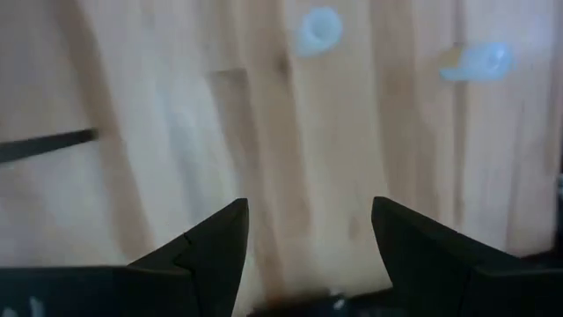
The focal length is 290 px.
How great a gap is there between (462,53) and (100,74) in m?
0.353

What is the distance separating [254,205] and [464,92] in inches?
10.49

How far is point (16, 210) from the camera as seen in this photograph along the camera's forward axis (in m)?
0.286

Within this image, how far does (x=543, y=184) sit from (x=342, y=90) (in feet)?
0.947

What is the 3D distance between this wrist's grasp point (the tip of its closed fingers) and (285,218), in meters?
0.218

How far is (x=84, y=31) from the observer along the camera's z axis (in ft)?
0.859

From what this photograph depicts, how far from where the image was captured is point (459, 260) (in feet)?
0.201

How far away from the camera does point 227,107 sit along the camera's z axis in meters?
0.291

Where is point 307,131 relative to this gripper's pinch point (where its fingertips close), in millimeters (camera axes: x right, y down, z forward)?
(15, -51, 196)

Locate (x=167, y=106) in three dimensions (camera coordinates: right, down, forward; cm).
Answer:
(-11.6, -5.4, 28.4)

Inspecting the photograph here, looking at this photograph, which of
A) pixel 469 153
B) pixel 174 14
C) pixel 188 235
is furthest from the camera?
pixel 469 153

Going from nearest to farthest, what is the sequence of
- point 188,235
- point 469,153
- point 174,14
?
1. point 188,235
2. point 174,14
3. point 469,153

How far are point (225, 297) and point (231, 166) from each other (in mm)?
231

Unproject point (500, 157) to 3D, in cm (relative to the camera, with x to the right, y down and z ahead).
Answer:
(26.1, -0.5, 34.0)

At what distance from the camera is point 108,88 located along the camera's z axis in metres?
0.274

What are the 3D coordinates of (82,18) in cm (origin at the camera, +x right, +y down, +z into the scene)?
(-18.6, -13.1, 26.0)

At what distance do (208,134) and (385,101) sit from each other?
0.192 meters

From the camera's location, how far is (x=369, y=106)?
0.308 meters

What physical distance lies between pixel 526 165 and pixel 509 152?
0.031 m

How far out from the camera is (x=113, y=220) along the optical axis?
0.300m

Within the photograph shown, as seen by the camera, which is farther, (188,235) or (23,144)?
(23,144)

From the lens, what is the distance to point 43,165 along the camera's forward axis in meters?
0.280

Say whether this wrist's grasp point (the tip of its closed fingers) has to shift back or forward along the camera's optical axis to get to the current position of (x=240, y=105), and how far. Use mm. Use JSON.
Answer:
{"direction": "forward", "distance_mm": 182}

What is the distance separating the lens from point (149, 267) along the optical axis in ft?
0.188

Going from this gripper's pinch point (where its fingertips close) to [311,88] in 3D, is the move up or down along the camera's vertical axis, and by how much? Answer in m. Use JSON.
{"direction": "up", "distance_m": 0.095}

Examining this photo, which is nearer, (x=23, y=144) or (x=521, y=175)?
(x=23, y=144)

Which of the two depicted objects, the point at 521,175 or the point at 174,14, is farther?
the point at 521,175
